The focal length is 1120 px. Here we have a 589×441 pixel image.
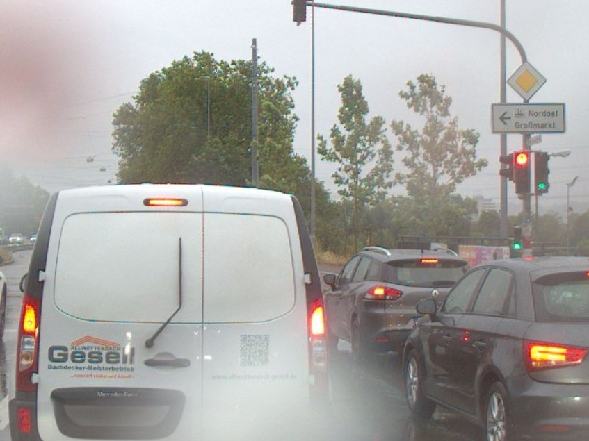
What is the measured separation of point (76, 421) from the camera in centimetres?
551

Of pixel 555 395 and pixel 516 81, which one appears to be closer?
pixel 555 395

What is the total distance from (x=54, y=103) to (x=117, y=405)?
153 centimetres

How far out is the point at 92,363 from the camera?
5662 millimetres

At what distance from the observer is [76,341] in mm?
5688

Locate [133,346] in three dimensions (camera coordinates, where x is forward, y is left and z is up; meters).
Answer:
(5.69, 0.82, -0.61)

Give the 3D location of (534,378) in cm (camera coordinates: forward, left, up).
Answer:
(749, -156, -99)

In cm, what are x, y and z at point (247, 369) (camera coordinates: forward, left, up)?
(577, 24, -73)

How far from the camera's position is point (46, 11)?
552 cm

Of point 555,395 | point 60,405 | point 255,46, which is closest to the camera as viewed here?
point 60,405

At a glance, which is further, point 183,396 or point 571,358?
point 571,358

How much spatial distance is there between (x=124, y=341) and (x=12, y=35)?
5.16ft

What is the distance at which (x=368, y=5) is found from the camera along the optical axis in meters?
23.6

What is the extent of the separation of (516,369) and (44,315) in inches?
135

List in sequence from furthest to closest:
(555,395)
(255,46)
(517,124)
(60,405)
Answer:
(255,46) > (517,124) > (555,395) > (60,405)

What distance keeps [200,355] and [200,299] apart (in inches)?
10.6

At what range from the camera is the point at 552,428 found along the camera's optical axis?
24.2ft

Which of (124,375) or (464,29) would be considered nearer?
(124,375)

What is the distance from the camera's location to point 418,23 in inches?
935

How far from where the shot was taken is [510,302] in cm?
754

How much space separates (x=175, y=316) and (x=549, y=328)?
2964 millimetres

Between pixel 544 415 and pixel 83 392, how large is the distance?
3.25m

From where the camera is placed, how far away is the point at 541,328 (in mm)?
7548
